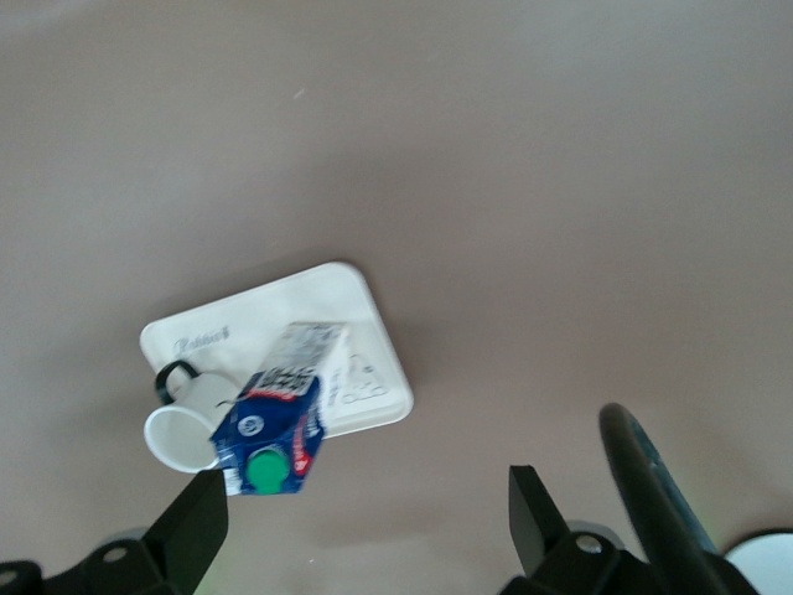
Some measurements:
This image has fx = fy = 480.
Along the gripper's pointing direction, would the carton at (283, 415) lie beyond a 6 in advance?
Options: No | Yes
Yes
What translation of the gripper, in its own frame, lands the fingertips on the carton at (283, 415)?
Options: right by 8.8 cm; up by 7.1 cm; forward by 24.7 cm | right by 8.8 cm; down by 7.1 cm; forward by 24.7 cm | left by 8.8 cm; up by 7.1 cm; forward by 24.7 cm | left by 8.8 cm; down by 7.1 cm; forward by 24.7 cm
left by 8.8 cm; down by 7.1 cm; forward by 24.7 cm
